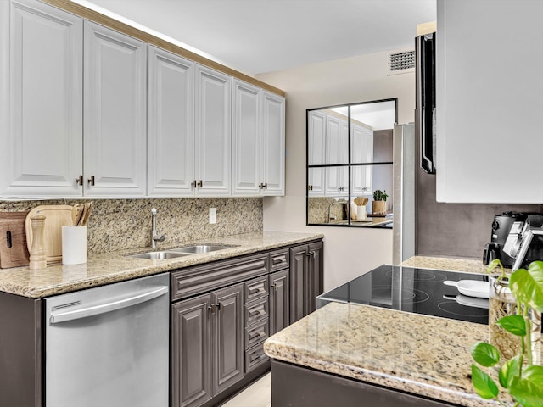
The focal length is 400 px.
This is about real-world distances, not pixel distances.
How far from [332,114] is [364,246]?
127 cm

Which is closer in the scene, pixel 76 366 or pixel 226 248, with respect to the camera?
pixel 76 366

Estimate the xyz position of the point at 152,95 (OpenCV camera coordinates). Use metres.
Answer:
(-0.74, -0.67, 2.45)

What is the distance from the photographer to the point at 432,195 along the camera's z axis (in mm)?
2443

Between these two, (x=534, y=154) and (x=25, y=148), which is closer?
(x=534, y=154)

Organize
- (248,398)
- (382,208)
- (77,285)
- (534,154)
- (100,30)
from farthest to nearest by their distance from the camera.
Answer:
(382,208), (248,398), (100,30), (77,285), (534,154)

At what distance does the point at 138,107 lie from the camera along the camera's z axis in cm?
236

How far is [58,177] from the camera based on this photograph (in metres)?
1.96

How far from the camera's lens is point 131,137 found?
2.33 m

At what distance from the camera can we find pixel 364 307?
1.27 meters

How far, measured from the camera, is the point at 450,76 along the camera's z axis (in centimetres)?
48

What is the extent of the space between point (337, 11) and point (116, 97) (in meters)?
1.49

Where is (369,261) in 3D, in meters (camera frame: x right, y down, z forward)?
(0.88, 0.52, 3.54)

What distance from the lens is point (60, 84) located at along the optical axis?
1955 mm

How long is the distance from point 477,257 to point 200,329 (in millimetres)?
1667

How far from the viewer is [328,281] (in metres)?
3.75

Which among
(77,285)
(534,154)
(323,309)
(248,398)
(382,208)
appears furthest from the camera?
(382,208)

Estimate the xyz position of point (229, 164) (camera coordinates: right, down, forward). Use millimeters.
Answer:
(-331, -311, 3121)

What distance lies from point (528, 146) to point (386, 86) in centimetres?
324

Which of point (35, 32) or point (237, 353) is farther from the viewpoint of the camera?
point (237, 353)

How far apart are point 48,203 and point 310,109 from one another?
245cm

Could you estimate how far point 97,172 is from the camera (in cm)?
213

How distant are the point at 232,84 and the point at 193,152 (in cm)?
73
